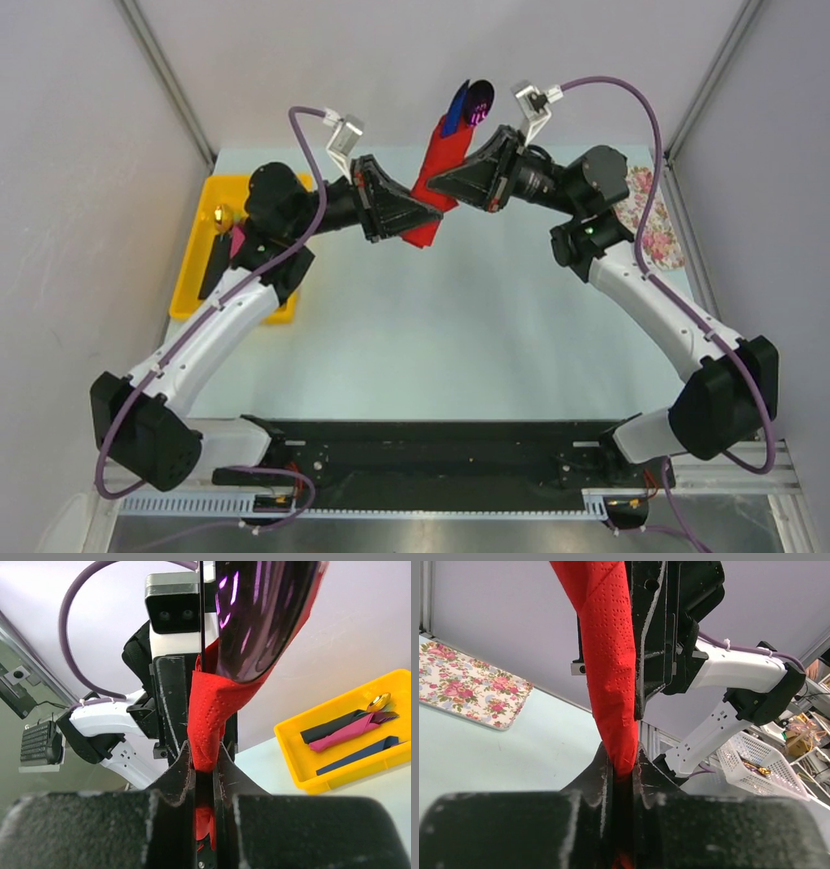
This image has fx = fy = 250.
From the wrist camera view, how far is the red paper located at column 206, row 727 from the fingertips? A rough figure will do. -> 6 centimeters
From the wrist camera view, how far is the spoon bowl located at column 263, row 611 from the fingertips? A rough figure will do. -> 10 centimeters
